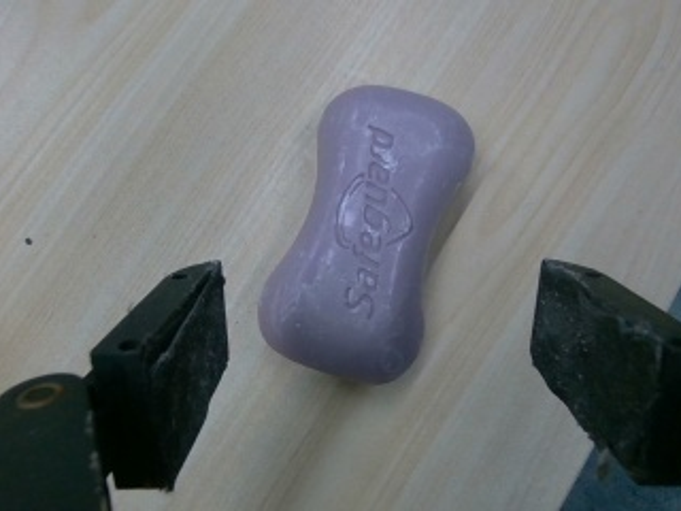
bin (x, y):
No bin in this image.
farther one between the spot at <118, 307> and the purple soap bar:
The spot at <118, 307>.
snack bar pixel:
Not in this picture.
